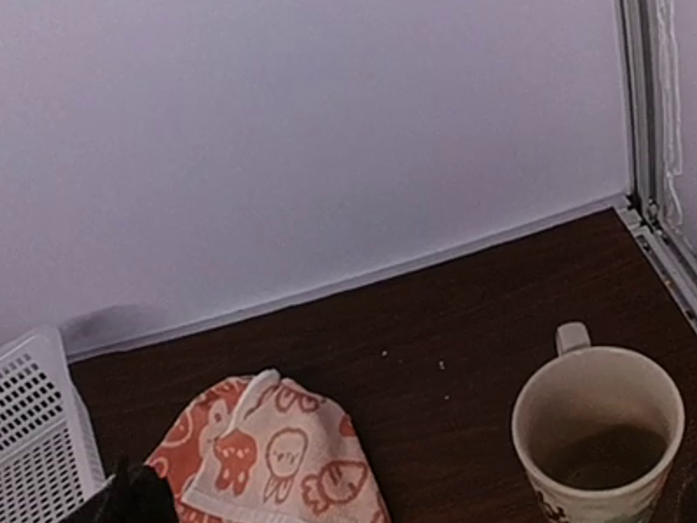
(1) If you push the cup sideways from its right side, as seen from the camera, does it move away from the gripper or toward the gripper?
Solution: toward the gripper
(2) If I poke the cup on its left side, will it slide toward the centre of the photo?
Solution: no
